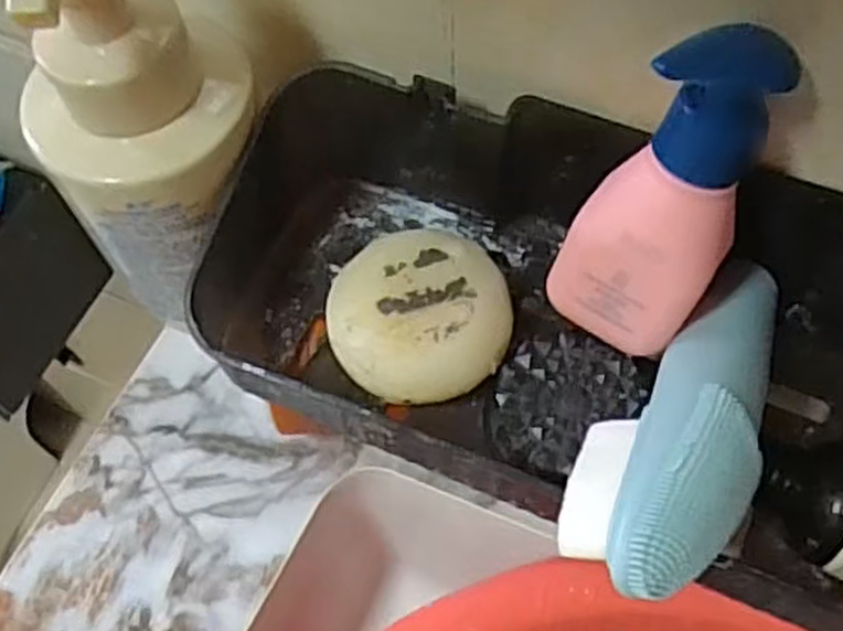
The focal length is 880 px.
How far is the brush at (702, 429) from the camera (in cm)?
25.3
